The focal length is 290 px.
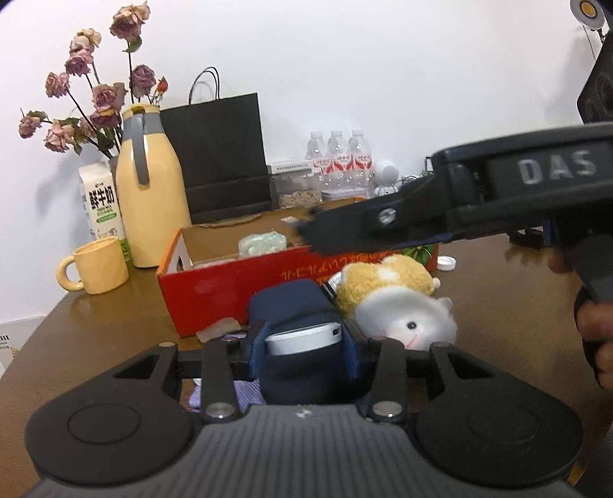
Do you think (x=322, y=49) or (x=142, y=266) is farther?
(x=322, y=49)

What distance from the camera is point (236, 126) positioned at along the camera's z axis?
59.1cm

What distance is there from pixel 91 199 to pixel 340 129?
0.679m

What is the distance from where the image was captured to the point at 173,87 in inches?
23.71

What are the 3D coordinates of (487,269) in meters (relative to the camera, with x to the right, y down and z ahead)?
(0.249, 0.018, 0.334)

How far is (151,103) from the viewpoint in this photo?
454mm

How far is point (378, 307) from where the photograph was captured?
199 mm

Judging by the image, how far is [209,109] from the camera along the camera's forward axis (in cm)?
56.8

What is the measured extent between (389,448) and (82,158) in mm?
878

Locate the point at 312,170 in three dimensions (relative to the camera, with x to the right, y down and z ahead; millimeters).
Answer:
(17, -197, 638)

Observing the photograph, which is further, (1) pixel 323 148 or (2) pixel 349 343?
(1) pixel 323 148

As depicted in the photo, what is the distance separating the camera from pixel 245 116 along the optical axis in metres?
0.586

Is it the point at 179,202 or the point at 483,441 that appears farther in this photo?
the point at 179,202

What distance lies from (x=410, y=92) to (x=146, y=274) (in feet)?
3.017

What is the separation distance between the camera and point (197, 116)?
567 millimetres

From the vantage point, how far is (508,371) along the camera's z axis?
16.7cm

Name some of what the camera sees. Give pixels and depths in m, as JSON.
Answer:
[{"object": "brown wooden counter", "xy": [114, 326], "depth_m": 0.294}, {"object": "black bag", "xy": [222, 157], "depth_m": 0.606}, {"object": "navy pouch", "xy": [295, 299], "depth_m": 0.231}, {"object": "plush toy", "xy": [402, 302], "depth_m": 0.198}, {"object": "yellow jug", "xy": [151, 191], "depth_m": 0.449}, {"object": "mug", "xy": [100, 264], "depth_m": 0.384}]

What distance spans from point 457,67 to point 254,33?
0.759m
